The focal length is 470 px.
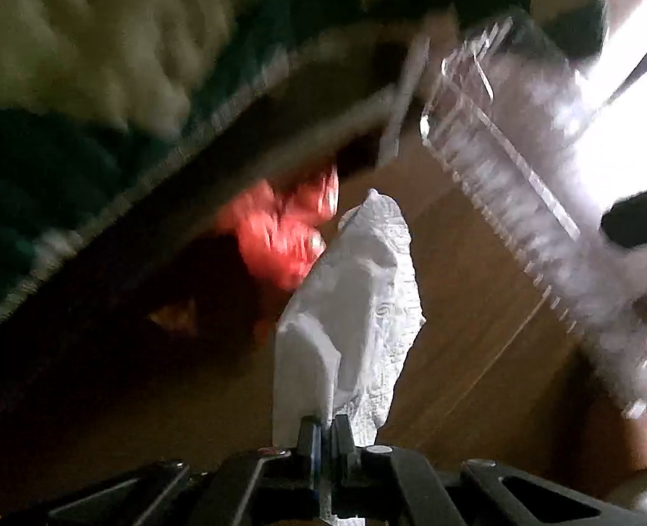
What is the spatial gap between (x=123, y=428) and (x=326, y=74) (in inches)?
11.58

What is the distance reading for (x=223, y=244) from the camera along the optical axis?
0.350 m

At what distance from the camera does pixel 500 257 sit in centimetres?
39.8

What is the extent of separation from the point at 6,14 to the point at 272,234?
26.5 cm

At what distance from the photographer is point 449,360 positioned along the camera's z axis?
367 mm

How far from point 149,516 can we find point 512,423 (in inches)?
13.89

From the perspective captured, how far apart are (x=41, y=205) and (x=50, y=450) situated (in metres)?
0.245

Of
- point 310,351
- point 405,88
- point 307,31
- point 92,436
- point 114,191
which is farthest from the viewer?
point 405,88

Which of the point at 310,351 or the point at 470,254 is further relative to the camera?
the point at 470,254

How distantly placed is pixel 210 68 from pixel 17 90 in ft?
0.270

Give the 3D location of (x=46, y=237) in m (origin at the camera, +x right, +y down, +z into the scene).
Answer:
(-0.107, -0.013, 0.161)

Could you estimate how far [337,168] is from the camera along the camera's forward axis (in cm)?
41.2

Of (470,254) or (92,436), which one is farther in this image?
(470,254)

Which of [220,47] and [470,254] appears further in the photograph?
[470,254]

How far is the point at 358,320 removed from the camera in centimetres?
16.1

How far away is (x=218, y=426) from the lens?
325 mm

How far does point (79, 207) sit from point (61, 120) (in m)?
0.048

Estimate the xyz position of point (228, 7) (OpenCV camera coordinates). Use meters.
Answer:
(-0.033, -0.092, 0.149)

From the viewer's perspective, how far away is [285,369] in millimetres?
155

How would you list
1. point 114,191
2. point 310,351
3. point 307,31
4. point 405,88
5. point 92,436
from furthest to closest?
point 405,88, point 92,436, point 307,31, point 114,191, point 310,351

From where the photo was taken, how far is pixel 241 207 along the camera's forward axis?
333 mm

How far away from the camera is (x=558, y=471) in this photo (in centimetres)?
34.0

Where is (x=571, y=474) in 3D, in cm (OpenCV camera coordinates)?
(21.6, 17.7, 33.6)
